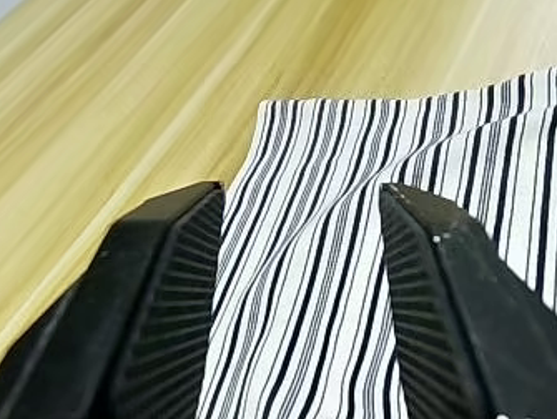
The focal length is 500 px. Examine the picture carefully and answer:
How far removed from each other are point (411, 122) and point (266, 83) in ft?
0.432

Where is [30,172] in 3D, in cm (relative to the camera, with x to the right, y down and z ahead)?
(-20.7, -3.3, 43.9)

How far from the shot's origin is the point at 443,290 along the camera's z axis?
0.063 m

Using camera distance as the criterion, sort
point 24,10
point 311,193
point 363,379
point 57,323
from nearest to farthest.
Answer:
point 57,323
point 363,379
point 311,193
point 24,10

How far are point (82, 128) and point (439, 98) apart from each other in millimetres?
310

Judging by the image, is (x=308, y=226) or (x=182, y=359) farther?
(x=308, y=226)

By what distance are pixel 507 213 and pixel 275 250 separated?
0.120 meters

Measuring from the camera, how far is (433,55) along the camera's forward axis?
31.8 centimetres

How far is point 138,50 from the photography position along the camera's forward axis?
1.630 feet

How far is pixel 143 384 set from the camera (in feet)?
0.207

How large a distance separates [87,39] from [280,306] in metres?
0.447

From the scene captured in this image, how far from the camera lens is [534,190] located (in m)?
0.229

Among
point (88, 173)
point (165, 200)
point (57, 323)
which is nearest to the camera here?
point (57, 323)

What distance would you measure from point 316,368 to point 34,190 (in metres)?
0.296

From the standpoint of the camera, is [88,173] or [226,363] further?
[88,173]

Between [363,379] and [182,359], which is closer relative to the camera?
[182,359]

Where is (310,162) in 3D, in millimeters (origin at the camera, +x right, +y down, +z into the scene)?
(19, -29, 306)

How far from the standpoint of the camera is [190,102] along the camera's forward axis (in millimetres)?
405

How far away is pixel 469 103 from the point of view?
0.916 ft

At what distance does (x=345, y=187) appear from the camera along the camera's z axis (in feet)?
0.922

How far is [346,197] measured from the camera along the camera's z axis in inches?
10.90

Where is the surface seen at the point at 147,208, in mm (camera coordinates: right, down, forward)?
(-21, 0, 82)

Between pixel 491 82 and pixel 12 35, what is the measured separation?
0.649 m
